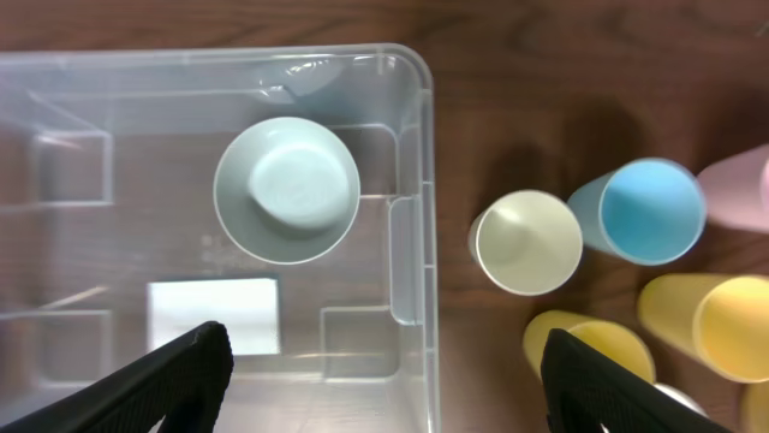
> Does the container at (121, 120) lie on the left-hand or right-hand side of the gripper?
For the container at (121, 120), it's left.
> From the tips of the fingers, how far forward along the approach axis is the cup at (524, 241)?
That'd be 21.7 cm.
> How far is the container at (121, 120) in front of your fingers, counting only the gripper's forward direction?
Approx. 27.2 cm.
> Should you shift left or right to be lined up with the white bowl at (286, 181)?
I'd say left.
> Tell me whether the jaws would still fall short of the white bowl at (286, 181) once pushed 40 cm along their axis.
Nope
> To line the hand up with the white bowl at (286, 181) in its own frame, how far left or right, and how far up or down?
It's 8.9 cm left and 4.9 cm down in the gripper's frame.
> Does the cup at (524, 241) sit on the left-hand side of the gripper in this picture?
Nope
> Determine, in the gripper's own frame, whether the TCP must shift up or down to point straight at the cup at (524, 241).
To aim directly at the cup at (524, 241), the end effector must shift, in its own frame, down.
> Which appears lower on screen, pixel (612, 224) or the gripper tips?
The gripper tips are lower in the image.
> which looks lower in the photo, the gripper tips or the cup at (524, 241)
The gripper tips are lower in the photo.
